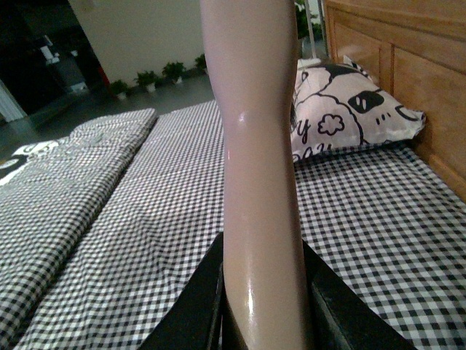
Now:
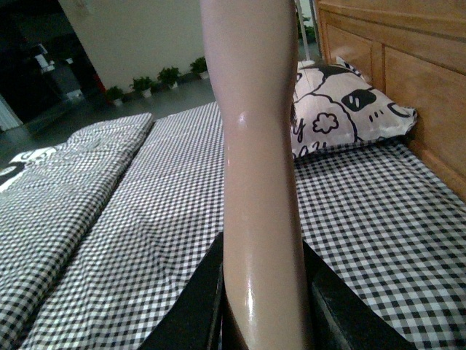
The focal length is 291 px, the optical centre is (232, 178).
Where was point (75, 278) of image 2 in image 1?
[74, 275]
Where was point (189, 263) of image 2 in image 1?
[189, 264]
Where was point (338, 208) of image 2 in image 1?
[342, 212]
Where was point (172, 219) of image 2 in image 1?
[172, 218]
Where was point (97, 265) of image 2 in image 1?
[96, 262]
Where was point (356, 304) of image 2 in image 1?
on the gripper
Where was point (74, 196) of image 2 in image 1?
[75, 192]
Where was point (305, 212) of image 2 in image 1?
[308, 215]
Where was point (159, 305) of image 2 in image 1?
[157, 306]
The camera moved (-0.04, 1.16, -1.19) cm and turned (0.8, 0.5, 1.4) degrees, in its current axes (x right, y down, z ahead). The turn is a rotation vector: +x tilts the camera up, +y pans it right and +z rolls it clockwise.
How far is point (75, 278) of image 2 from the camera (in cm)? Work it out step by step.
Match in image 1: (74, 275)
Lens distortion: small
Without the rotation = (74, 275) rotated by (-0.8, -0.5, -1.4) degrees = (72, 284)
Disparity in y = 284 - 278 = 6 px, too small to triangulate
Depth by eye ≈ 74.8 cm
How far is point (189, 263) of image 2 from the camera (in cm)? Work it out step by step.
Match in image 1: (189, 264)
Lens distortion: small
Without the rotation = (189, 264) rotated by (-0.8, -0.5, -1.4) degrees = (188, 270)
Disparity in y = 270 - 263 = 7 px, too small to triangulate
Depth by eye ≈ 68.1 cm
